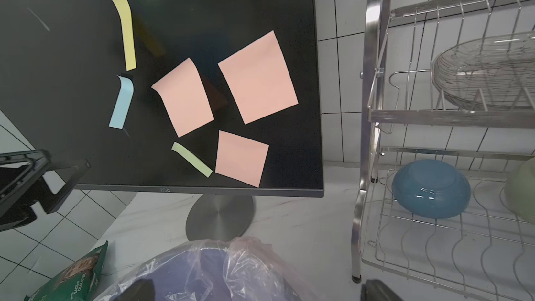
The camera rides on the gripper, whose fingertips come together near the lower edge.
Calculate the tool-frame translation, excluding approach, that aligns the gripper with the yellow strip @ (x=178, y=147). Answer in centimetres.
left: 13.9, down: 4.7
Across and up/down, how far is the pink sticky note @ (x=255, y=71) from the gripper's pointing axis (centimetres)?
left: 0.7, up: 6.7
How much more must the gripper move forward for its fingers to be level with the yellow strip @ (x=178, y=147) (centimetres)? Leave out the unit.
27.7
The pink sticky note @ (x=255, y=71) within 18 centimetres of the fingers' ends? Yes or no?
No.
